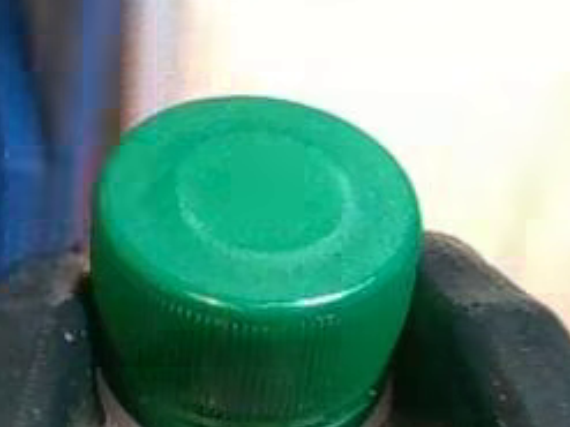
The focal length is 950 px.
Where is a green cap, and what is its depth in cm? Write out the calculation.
Pixel: (257, 234)
Edges: (93, 260), (406, 305)
Size in the image = sqrt((406 - 93)^2 + (305 - 260)^2) = 316 px
Real size ≈ 2.6 cm
Depth = focal length * real size / size in the image = 950 * 2.6 / 316 = 7.8 cm
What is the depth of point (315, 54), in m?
0.583
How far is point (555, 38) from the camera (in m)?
0.617
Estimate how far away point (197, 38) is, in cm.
56.1
